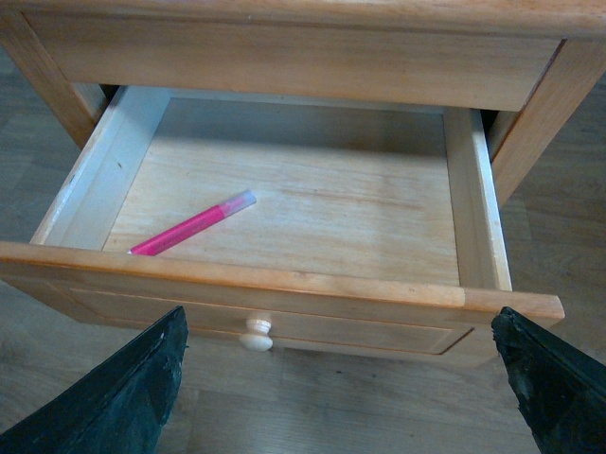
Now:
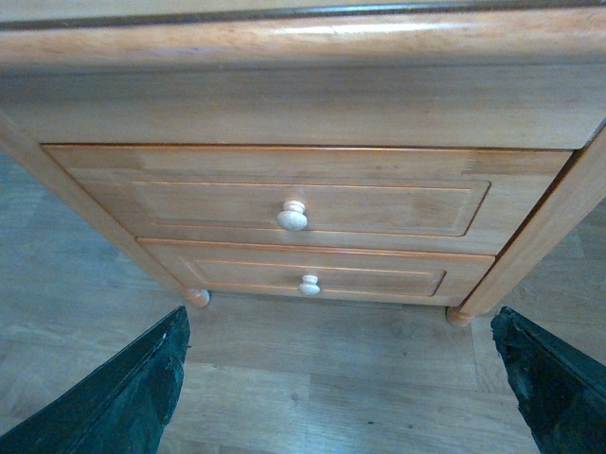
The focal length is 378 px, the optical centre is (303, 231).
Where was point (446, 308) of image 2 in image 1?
hidden
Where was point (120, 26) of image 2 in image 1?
out of view
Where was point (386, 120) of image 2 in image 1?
[372, 77]
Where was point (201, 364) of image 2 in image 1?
hidden
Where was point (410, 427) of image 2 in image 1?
[376, 378]
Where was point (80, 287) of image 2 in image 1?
hidden
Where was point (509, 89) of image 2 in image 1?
[465, 55]
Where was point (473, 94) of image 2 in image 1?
[439, 57]
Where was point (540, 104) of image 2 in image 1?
[488, 70]
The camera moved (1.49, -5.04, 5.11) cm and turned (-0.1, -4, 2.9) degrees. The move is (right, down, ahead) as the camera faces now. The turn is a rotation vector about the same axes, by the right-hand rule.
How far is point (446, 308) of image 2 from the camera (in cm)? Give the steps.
Match in image 1: hidden, so can't triangulate
Estimated depth: about 57.5 cm
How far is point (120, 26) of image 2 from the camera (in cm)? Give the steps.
Match in image 1: out of view, so can't triangulate
Estimated depth: about 18.0 cm
